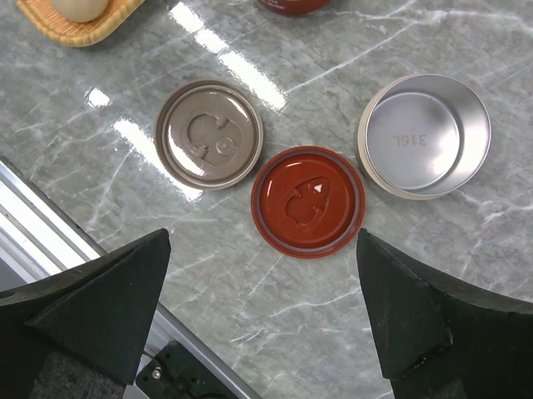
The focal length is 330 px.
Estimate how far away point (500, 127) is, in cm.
33.6
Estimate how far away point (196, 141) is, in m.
0.36
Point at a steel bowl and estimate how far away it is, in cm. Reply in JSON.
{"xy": [422, 137], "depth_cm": 33.4}
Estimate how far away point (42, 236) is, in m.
0.38
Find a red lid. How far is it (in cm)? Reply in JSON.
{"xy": [308, 193], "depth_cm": 34.9}
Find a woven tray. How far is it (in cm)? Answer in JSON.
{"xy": [71, 33], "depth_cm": 34.3}
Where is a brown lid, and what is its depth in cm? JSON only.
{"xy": [208, 128], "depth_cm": 35.4}
